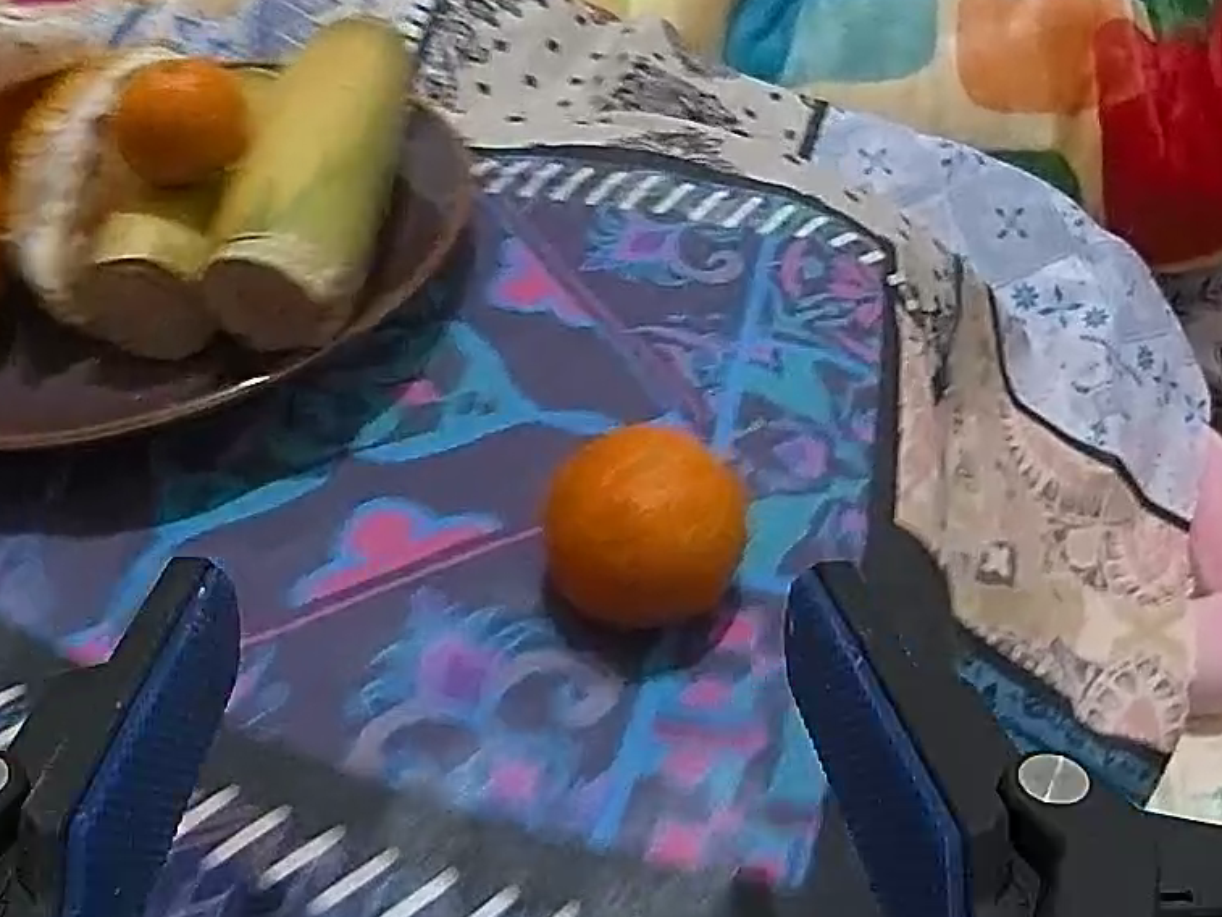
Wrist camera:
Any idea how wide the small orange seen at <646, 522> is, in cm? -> 3.6 centimetres
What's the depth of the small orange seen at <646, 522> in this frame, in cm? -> 16.5 centimetres
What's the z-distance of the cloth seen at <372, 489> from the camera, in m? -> 0.207 metres
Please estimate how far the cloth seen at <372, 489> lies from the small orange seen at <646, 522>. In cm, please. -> 6.7 centimetres
